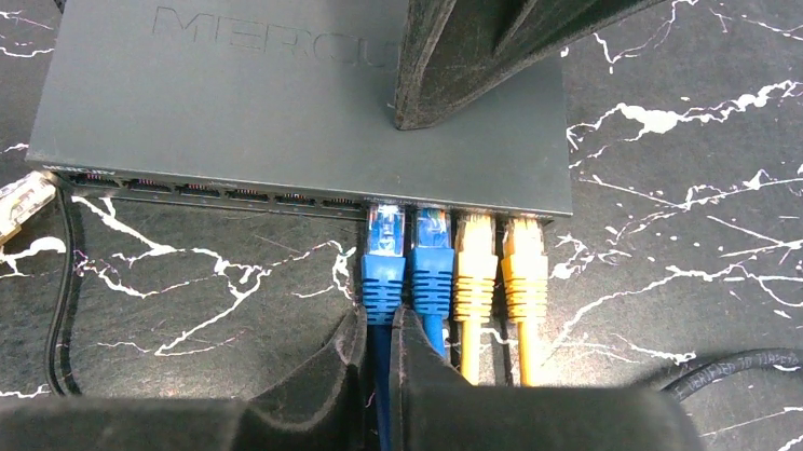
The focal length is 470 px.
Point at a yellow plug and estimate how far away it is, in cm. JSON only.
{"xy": [525, 263], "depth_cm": 15.2}
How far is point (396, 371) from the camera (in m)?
0.092
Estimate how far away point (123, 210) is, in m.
0.148
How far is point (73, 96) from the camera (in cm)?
12.9
